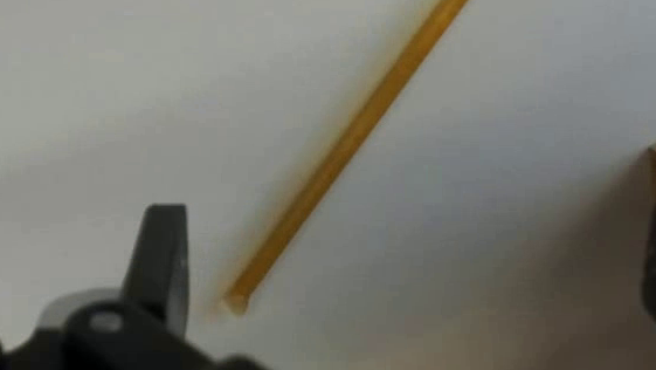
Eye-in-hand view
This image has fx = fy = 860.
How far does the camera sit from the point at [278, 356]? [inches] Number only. 10.5
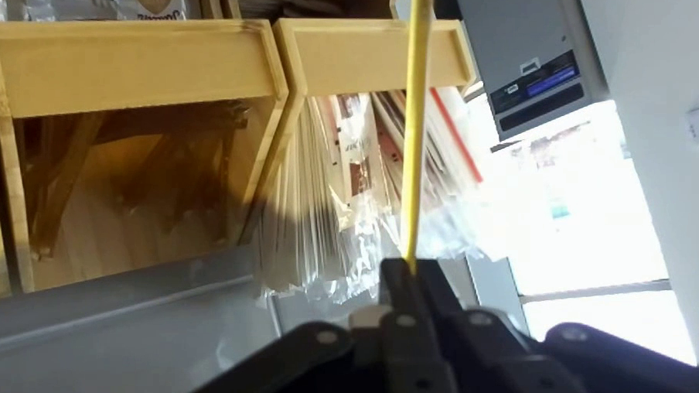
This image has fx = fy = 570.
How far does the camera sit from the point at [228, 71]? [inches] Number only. 13.4
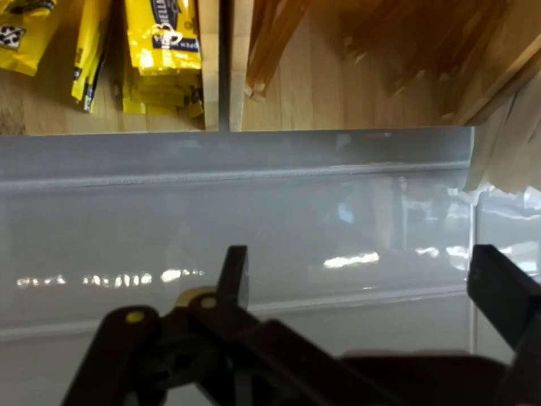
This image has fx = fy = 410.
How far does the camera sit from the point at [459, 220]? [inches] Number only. 13.1
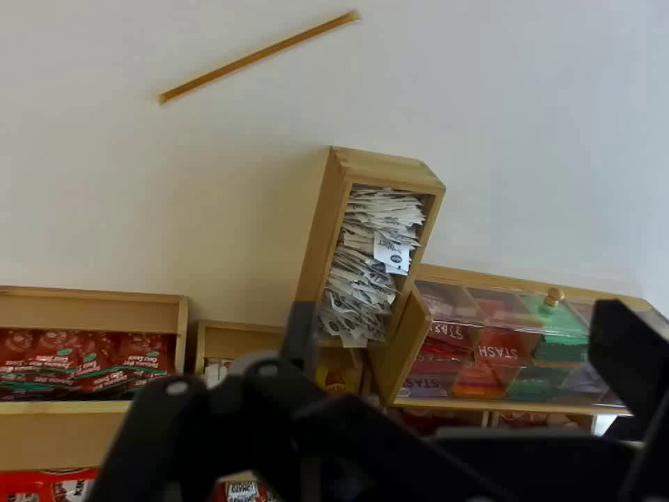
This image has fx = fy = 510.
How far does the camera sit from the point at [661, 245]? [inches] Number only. 23.2
